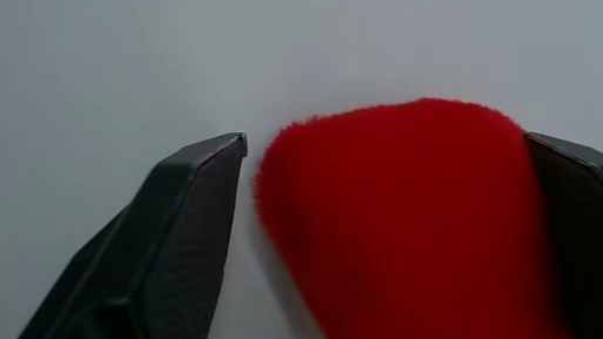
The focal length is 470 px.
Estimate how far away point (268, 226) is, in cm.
9.2
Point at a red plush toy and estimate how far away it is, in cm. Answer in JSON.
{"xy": [402, 216], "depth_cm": 8.1}
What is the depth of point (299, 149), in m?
0.091
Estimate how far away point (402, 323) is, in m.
0.076
